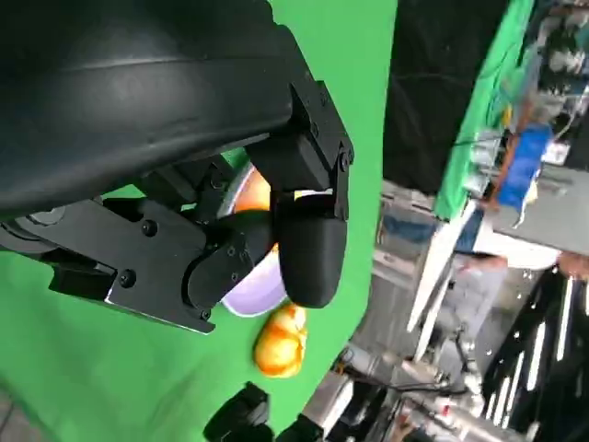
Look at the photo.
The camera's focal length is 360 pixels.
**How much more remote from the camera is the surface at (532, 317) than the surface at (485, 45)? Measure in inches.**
about 123.6 inches

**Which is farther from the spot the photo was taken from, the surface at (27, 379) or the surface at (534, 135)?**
the surface at (534, 135)

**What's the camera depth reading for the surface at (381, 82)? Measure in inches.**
about 21.8 inches

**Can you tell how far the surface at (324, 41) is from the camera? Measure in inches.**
about 15.4 inches

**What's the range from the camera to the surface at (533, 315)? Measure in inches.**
about 156.6 inches

